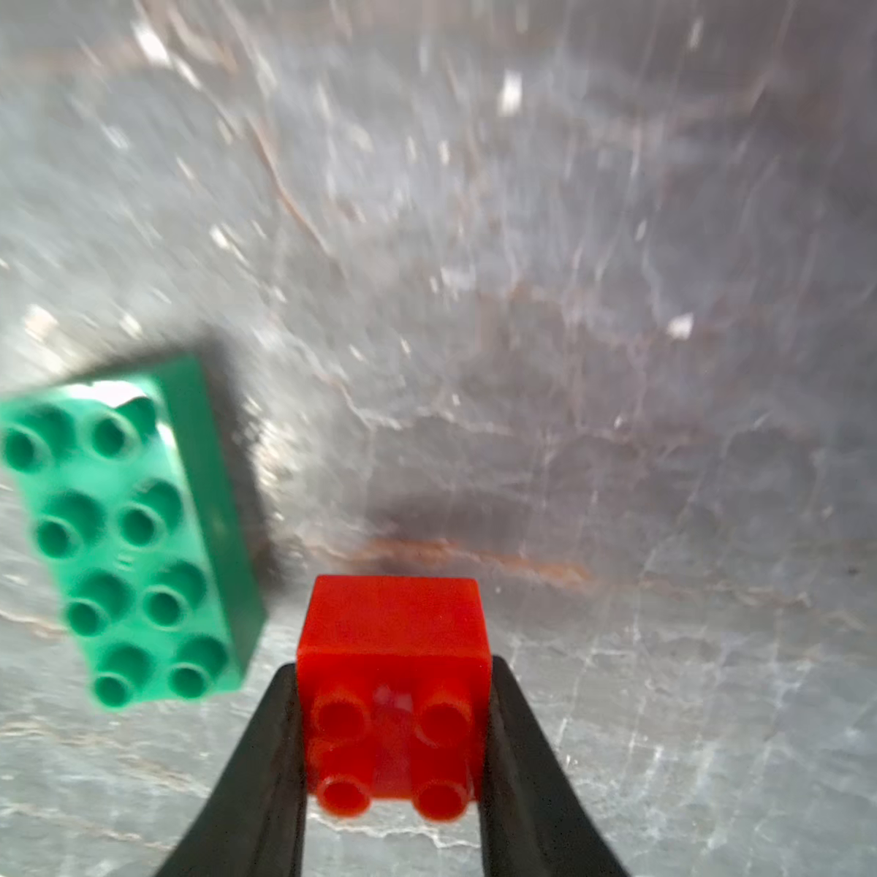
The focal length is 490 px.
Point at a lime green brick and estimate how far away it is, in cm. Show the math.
Location: (109, 446)
Endpoints: (91, 379), (173, 698)
Size in the image = sqrt((173 - 91)**2 + (698 - 379)**2) = 329 px
Real size ~ 5.9 cm
Depth = focal length * real size / size in the image = 490 * 5.9 / 329 = 8.8 cm
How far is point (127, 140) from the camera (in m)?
0.092
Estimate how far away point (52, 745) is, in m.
0.134
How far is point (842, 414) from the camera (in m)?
0.103
